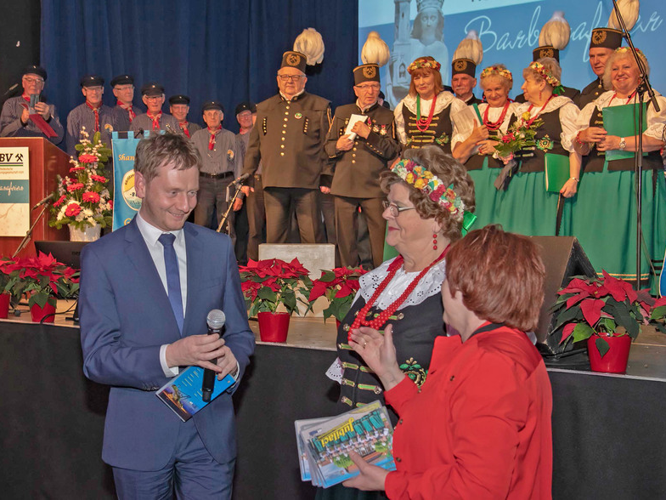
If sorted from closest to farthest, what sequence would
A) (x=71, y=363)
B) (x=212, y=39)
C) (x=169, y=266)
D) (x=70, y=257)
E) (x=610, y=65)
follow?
1. (x=169, y=266)
2. (x=71, y=363)
3. (x=70, y=257)
4. (x=610, y=65)
5. (x=212, y=39)

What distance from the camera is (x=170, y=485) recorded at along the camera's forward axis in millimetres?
1734

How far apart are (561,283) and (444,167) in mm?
794

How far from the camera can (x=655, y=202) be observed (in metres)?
4.88

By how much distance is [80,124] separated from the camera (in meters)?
7.09

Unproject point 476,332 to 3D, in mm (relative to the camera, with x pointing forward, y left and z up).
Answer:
(1230, -265, -153)

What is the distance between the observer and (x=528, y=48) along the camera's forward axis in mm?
5942

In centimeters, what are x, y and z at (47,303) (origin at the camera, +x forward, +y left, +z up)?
(320, 138, -26)

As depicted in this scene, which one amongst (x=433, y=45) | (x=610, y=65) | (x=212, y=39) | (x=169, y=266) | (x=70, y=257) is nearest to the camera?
(x=169, y=266)

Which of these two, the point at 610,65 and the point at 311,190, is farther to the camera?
the point at 311,190

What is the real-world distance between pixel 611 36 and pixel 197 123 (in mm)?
4478

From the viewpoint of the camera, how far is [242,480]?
8.81 feet

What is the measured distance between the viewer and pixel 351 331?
1.63m

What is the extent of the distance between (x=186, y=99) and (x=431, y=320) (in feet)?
20.7

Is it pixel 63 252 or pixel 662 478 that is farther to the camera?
pixel 63 252

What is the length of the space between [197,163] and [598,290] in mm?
1306

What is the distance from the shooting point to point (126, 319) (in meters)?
1.64

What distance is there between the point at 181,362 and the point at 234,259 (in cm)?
38

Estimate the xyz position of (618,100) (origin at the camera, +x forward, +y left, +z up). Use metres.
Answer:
(4.94, -2.11, 1.11)

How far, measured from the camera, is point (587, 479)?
79.3 inches

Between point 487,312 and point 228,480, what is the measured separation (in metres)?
0.94

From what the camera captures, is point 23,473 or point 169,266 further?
point 23,473

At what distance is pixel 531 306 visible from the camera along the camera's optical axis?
3.97ft
